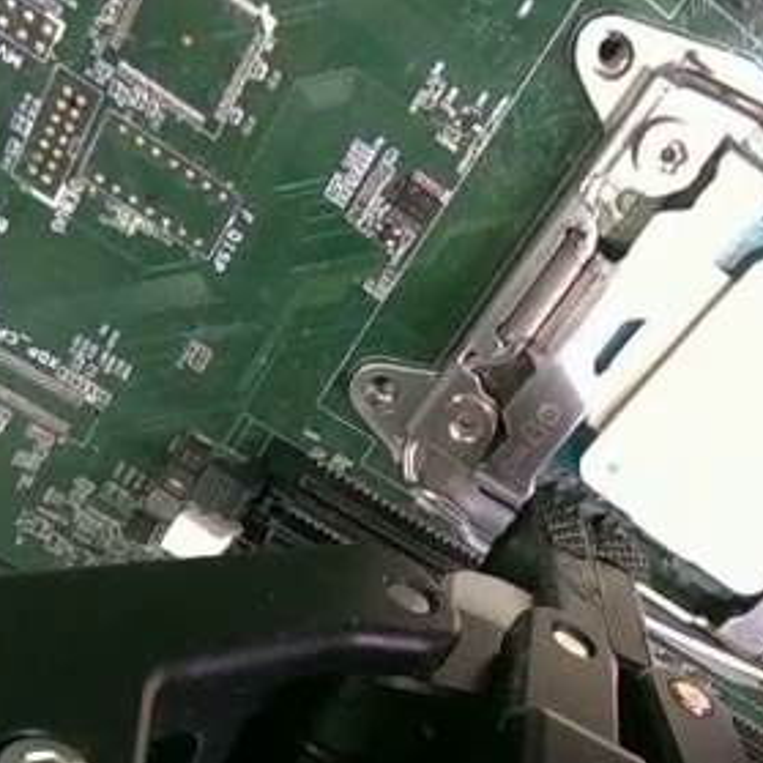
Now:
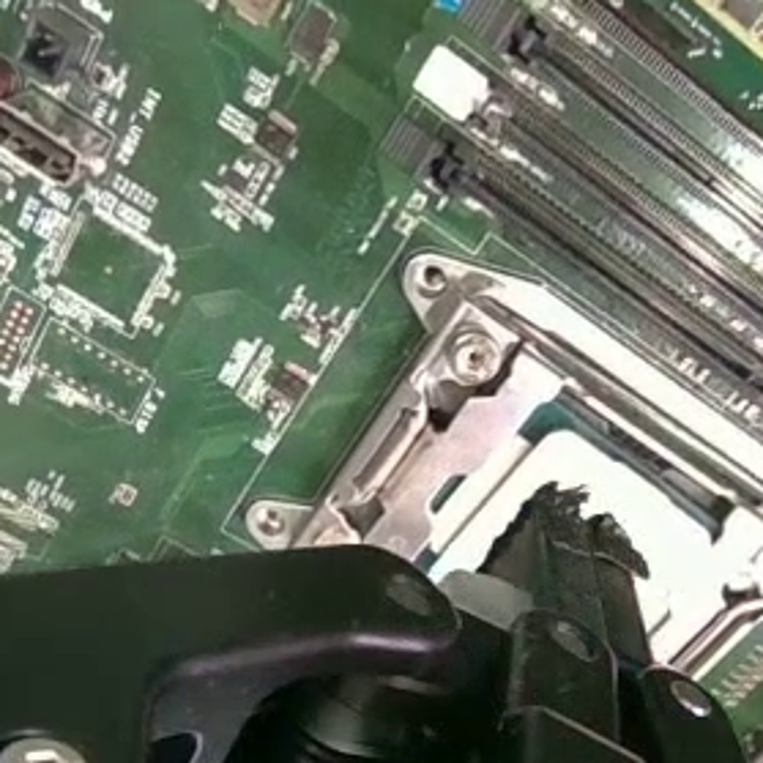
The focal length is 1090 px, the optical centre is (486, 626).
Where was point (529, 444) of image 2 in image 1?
[727, 279]
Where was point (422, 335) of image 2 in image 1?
[595, 131]
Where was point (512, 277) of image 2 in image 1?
[719, 51]
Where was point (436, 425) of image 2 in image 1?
[609, 252]
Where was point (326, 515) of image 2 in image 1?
[458, 377]
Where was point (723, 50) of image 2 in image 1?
out of view
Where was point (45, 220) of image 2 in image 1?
out of view
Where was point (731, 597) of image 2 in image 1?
out of view
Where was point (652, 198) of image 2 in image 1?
out of view
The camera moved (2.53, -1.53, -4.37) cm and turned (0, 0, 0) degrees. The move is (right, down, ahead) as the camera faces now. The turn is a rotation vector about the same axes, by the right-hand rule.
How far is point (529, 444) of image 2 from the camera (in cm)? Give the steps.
In image 1: (727, 279)
Lens distortion: small
With the camera's turn undone = (727, 279) rotated by (0, 0, 0) degrees = (727, 279)
Disparity in x = 727 - 529 = 198 px
Pixels from centre = 727 - 486 = 241 px
Depth = (focal length × move right - pixels from centre × move ahead) / disparity = (1090 × 2.53 - 241 × (-4.37)) / 198 = (2757.7 - (-1053.17)) / 198 = 3810.87 / 198 = 19.2 cm
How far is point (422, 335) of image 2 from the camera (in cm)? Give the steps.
In image 1: (595, 131)
Lens distortion: small
With the camera's turn undone = (595, 131) rotated by (0, 0, 0) degrees = (595, 131)
Disparity in y = 131 - 335 = -204 px
Pixels from centre = 131 - 626 = -495 px
Depth = (focal length × move down - pixels from centre × move ahead) / disparity = (1090 × (-1.53) - (-495) × (-4.37)) / (-204) = (-1667.7 - 2163.15) / (-204) = -3830.85 / (-204) = 18.8 cm
